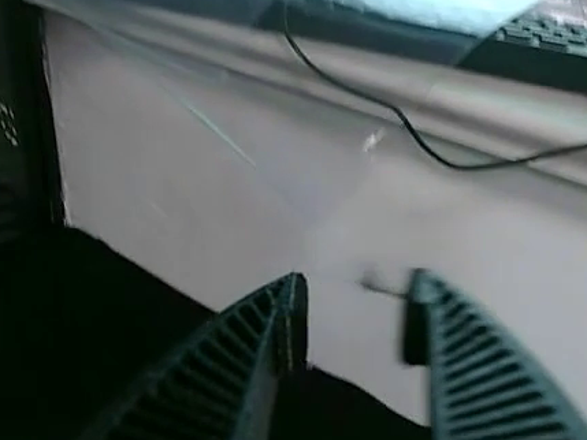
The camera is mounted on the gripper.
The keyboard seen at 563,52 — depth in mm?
About 327 mm.
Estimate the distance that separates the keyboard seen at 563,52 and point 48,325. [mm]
About 512 mm.
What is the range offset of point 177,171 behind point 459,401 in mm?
About 461 mm.
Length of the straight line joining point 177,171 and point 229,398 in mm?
About 469 mm.
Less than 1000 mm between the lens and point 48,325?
Yes.
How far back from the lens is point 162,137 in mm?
About 546 mm.
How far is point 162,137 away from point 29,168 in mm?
About 263 mm.
